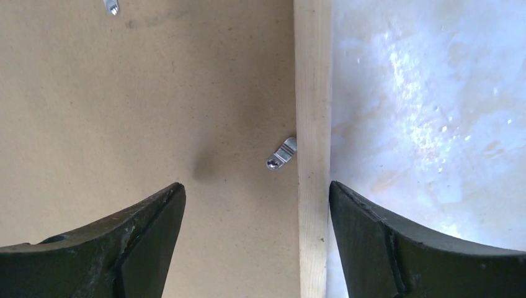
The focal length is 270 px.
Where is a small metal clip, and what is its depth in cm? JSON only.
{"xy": [281, 155], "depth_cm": 15.5}
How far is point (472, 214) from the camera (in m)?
0.148
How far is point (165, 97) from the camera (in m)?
0.158
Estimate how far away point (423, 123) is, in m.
0.135
